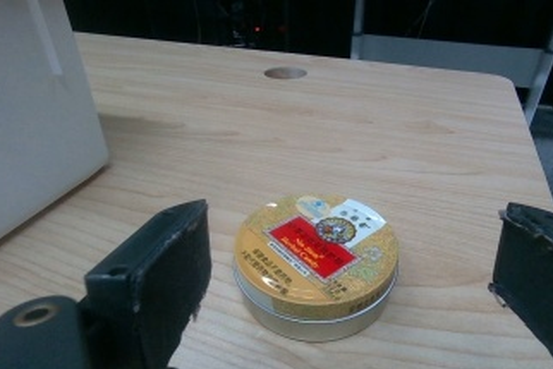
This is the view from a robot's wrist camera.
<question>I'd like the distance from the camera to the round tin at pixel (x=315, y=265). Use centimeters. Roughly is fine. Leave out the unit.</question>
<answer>15</answer>
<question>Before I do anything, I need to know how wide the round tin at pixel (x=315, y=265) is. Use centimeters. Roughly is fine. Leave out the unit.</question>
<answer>6</answer>
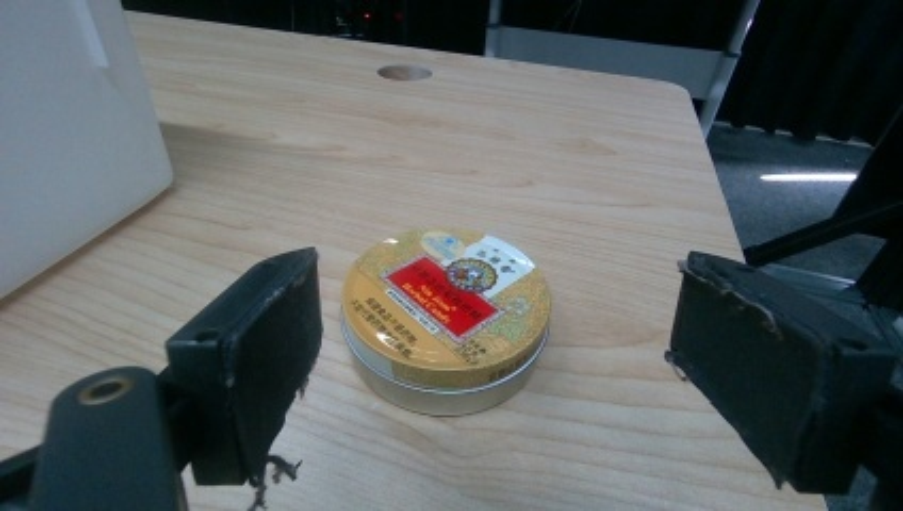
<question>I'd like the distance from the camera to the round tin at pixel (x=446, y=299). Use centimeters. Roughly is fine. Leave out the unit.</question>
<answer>15</answer>
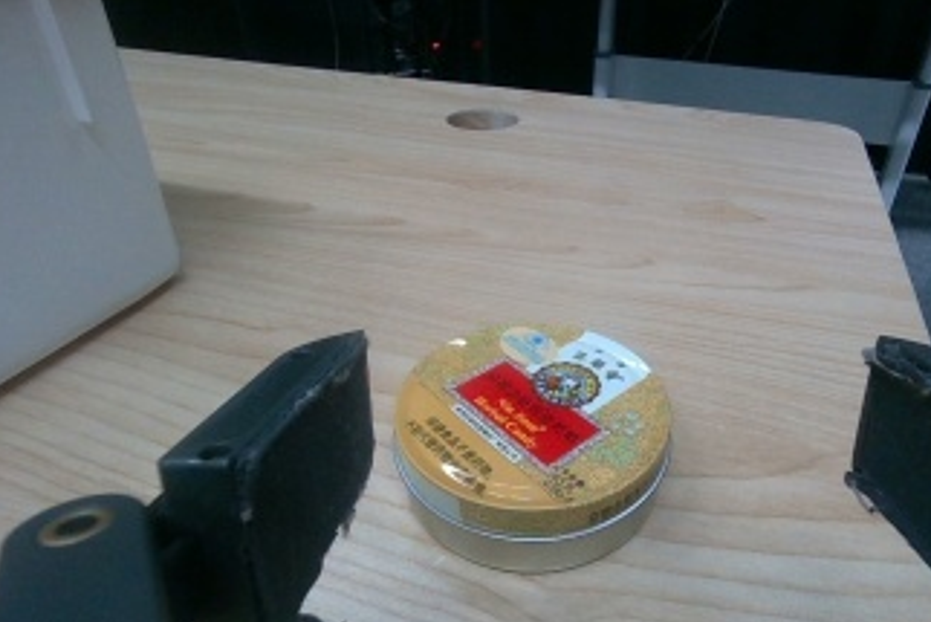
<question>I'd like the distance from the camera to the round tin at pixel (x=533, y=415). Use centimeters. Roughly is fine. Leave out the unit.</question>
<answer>16</answer>
